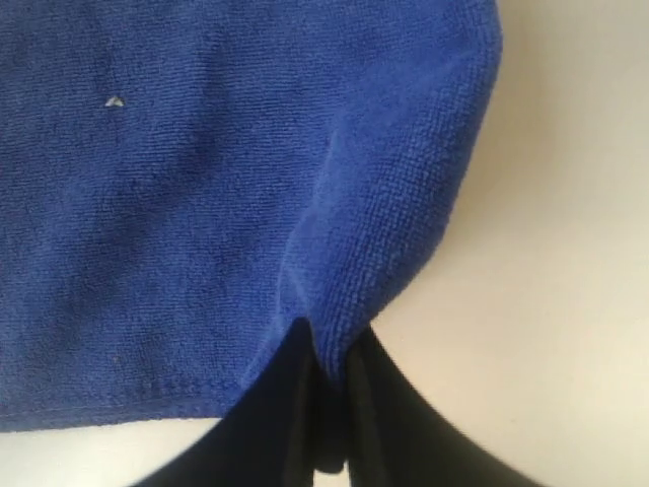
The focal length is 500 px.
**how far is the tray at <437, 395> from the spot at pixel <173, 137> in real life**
not in view

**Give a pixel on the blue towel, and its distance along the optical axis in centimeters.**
<204, 203>, 17.2 cm

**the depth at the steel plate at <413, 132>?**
steel plate not found

